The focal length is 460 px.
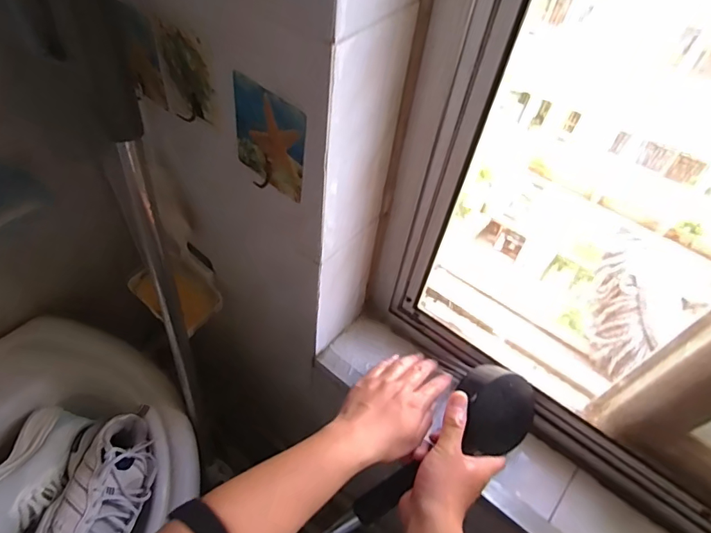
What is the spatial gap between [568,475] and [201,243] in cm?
51.1

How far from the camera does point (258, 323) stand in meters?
0.655

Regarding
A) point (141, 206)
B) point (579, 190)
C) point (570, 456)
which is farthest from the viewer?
point (579, 190)

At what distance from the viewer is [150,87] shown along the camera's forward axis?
44.2cm

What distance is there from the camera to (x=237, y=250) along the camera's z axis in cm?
60.8

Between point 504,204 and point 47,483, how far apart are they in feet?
2.755

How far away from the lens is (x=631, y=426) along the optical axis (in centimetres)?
45.4

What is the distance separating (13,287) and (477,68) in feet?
2.243

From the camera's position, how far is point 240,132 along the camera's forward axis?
0.389 m

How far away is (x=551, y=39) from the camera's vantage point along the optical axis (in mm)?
800

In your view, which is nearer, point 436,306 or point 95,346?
point 436,306

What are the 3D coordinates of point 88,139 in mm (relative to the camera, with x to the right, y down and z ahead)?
(-370, -174, 603)

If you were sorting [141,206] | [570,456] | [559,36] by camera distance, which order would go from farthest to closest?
[559,36], [570,456], [141,206]

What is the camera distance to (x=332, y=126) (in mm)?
328

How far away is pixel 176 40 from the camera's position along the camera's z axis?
14.75 inches

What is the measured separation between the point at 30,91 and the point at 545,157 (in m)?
0.829

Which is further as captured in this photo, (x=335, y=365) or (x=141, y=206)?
(x=335, y=365)

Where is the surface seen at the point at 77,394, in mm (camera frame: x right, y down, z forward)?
(-461, 213, 692)

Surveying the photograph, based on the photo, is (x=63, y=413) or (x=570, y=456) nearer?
(x=570, y=456)

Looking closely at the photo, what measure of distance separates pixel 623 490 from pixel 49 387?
30.93 inches

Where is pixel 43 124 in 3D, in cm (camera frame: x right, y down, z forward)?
(-40.7, -18.4, 56.4)

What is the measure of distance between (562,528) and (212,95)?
0.529 m

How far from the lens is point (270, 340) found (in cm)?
65.7
